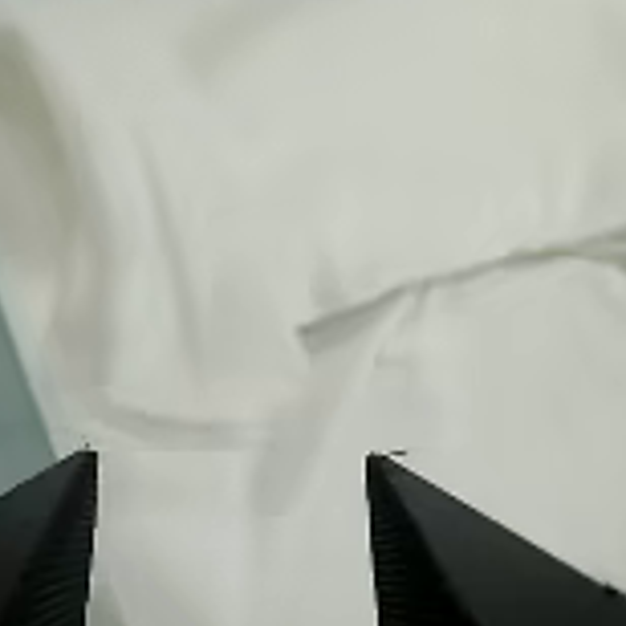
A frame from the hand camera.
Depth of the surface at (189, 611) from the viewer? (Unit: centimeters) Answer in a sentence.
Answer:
Along the camera's viewing axis, the surface at (189, 611) is 29.8 cm out.
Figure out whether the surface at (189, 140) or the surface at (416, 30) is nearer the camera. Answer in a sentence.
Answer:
From the camera's viewpoint, the closer of the surface at (416, 30) and the surface at (189, 140) is the surface at (189, 140).
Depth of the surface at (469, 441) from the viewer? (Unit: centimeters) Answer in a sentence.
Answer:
The surface at (469, 441) sits 37.4 cm from the camera.
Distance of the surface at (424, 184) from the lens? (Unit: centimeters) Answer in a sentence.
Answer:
Relative to the camera, the surface at (424, 184) sits at a depth of 32.3 cm.
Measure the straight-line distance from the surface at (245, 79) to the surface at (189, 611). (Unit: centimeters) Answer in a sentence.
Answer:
The real-world distance between the surface at (245, 79) and the surface at (189, 611) is approximately 16.1 cm.
